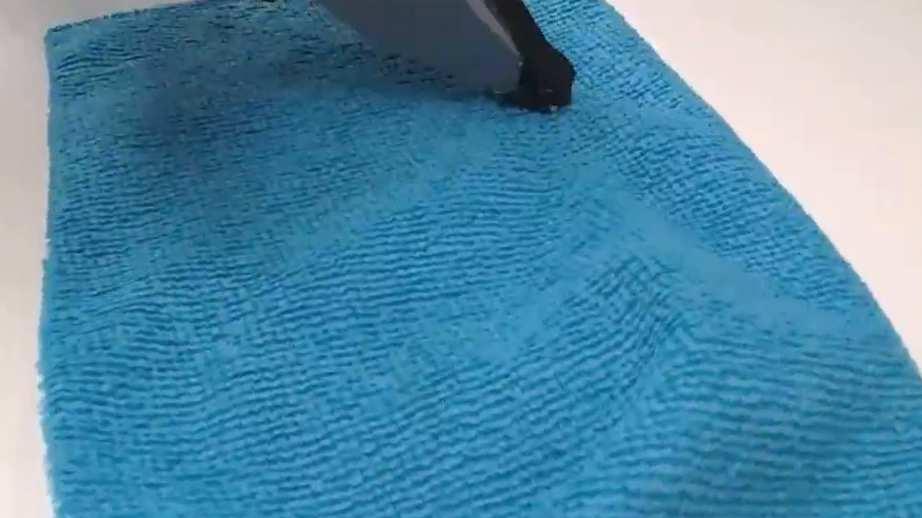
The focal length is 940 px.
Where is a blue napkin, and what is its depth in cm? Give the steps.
Pixel: (396, 350)
Endpoints: (45, 440), (825, 239)
Size in the image = √((825 - 45)² + (440 - 239)²) = 805 px
Physical size ≈ 14.8 cm
Depth = focal length · physical size / size in the image = 940 · 14.8 / 805 = 17.3 cm
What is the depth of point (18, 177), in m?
0.198
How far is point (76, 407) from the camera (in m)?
0.147
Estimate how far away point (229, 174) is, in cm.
19.7
